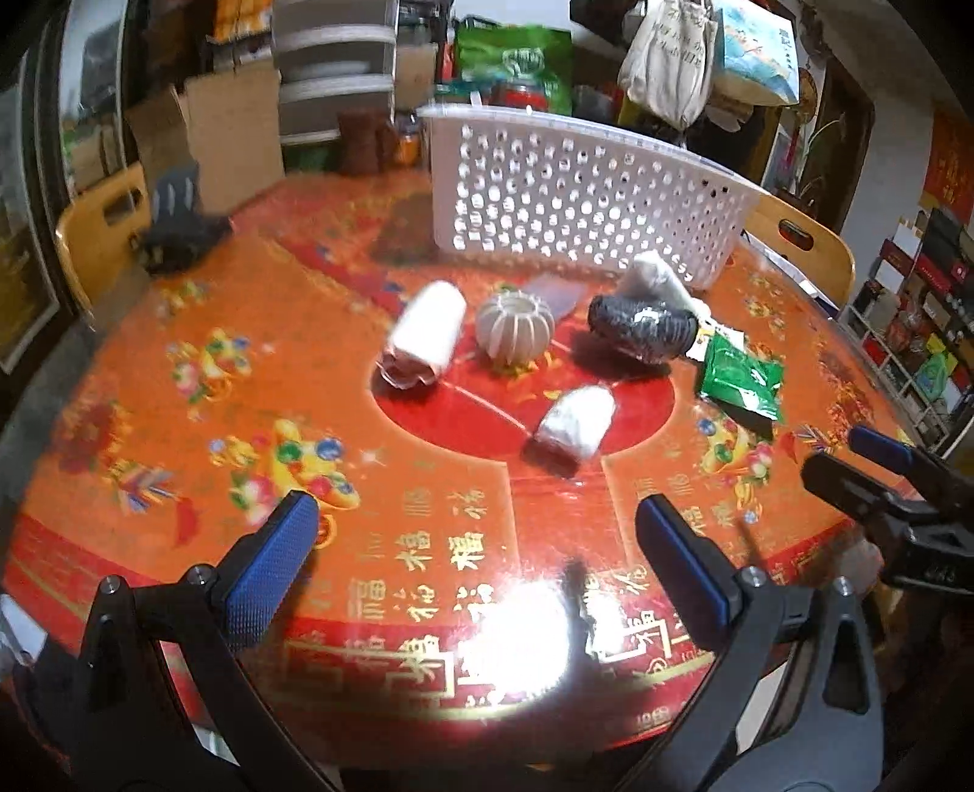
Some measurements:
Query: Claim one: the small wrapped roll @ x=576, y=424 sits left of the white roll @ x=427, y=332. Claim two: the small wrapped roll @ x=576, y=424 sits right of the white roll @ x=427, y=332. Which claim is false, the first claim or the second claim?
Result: The first claim
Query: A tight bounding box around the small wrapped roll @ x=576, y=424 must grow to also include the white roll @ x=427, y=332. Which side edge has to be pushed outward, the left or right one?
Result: Left
